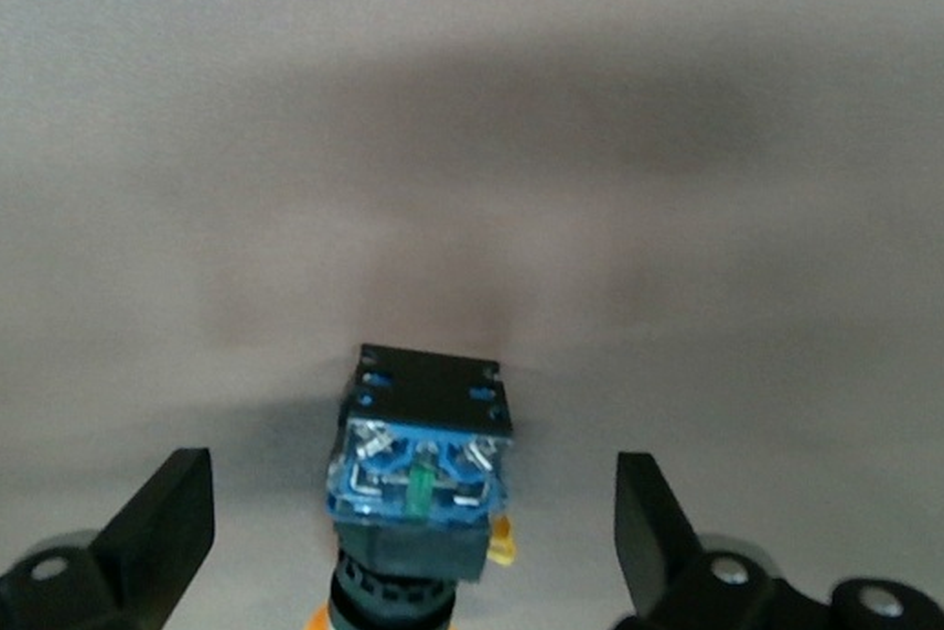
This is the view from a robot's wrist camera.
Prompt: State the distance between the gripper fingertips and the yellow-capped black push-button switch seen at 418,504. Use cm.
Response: around 2.5 centimeters

